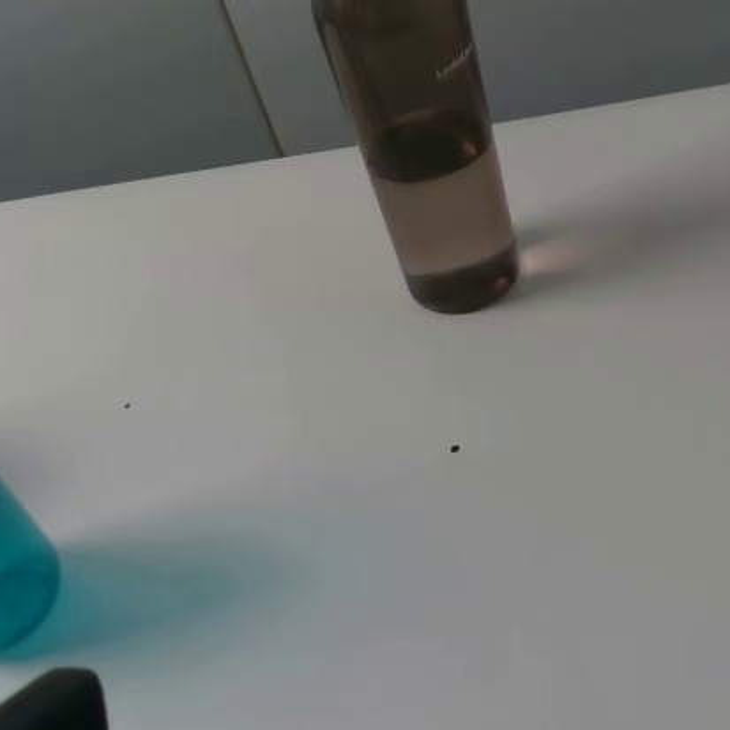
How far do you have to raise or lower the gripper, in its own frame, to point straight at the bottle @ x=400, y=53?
The bottle @ x=400, y=53 is 4.2 cm up.
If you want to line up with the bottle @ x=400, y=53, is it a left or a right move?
The bottle @ x=400, y=53? left.
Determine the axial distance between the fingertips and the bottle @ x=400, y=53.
Still 39.6 cm.
